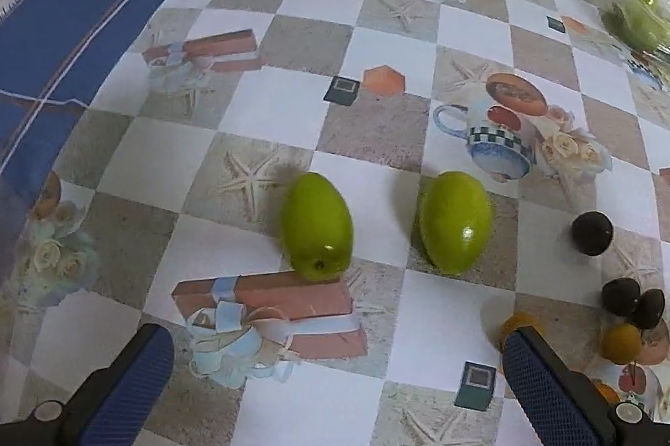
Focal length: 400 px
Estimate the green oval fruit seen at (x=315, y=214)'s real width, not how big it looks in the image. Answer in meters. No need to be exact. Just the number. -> 0.03
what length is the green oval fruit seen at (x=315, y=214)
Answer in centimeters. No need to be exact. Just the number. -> 5
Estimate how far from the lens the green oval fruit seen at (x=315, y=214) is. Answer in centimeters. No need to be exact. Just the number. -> 19
